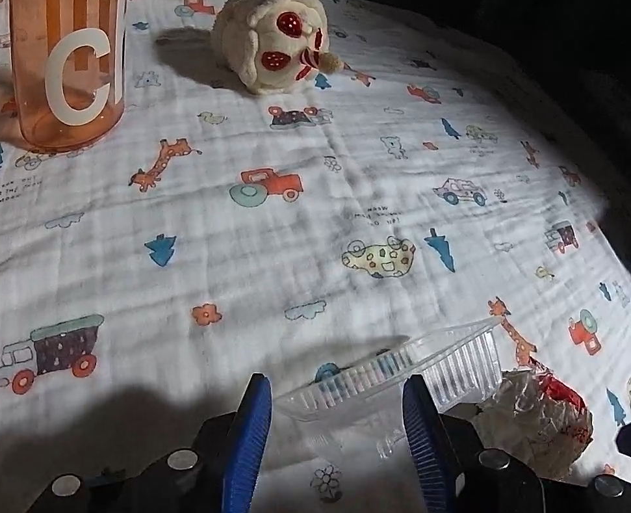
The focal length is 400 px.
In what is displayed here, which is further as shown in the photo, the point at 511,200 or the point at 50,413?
the point at 511,200

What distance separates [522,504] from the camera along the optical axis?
0.06m

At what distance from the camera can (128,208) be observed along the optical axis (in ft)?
0.64

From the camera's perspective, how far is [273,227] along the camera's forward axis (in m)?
0.21

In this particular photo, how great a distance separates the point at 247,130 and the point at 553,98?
2.086 ft

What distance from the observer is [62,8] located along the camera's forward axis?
0.462 feet

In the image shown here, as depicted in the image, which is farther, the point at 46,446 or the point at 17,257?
the point at 17,257

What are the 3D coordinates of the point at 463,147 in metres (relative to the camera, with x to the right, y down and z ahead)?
(0.135, -0.102, 0.342)

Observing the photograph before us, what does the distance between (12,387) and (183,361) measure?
0.08 m

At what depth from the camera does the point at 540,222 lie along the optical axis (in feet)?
1.00

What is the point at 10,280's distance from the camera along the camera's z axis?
0.15 m

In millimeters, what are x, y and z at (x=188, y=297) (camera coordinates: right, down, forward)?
(-58, 18, 174)

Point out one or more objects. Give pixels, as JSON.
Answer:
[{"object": "clear tray", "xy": [400, 376]}]

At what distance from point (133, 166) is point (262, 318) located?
0.12 meters

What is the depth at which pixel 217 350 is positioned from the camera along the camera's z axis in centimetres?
16.3

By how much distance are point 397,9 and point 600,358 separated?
0.55 meters

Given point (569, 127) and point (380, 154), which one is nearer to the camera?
point (380, 154)

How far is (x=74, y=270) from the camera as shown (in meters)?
0.16
